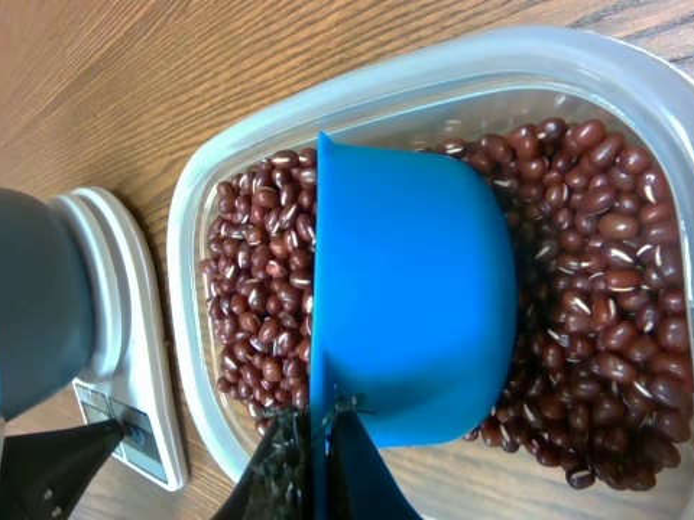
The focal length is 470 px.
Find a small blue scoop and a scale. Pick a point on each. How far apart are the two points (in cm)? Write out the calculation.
Small blue scoop: pixel (415, 291), depth ≈ 9.0 cm
Scale: pixel (123, 390), depth ≈ 34.1 cm
Gap across the image ≈ 19.0 cm
Depth gap = 34.1 - 9.0 = 25.1 cm
Straight-line distance = sqrt(gap across the image^2 + depth gap^2) = sqrt(19.0^2 + 25.1^2) = 31.5 cm
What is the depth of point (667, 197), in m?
0.10
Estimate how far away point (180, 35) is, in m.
0.28
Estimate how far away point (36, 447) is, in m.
0.31
